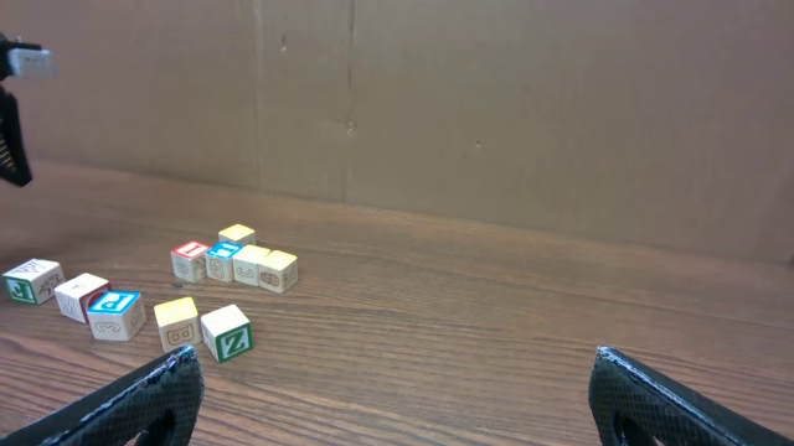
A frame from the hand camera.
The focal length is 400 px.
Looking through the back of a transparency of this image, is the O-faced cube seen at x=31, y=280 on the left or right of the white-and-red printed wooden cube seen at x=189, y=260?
right

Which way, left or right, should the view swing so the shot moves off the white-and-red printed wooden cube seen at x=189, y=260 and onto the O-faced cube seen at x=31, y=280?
left

